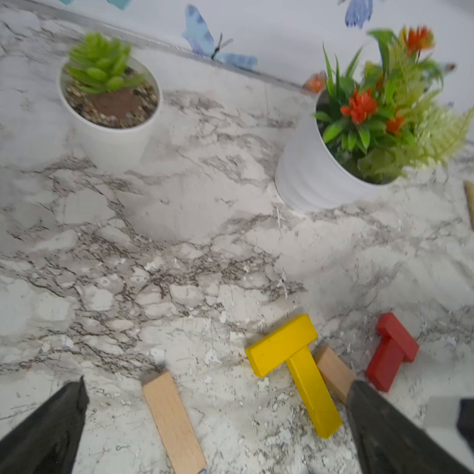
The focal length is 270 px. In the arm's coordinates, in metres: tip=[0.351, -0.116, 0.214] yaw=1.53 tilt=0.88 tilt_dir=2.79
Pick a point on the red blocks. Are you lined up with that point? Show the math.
Red blocks: at (391, 352)
Where the gripper would land if lowered vertically: (143, 362)
Error right in the picture ≈ 0.328 m
Error up in the picture ≈ 0.006 m
Picture right, in the arm's axes = (cos(yaw), sin(yaw)) = (cos(1.53), sin(1.53)) = (0.041, 0.999)
Picture up, in the arm's axes = (-sin(yaw), cos(yaw)) = (-0.999, 0.041)
Move = error right × picture right + error up × picture up = 0.328 × (0.041, 0.999) + 0.006 × (-0.999, 0.041) = (0.007, 0.328) m
Target = tip + move = (0.351, -0.116) + (0.007, 0.328) = (0.358, 0.212) m
Length of the move = √(0.007² + 0.328²) = 0.328 m
Lined up (within 0.02 m)? 0.328 ≥ 0.02, so no
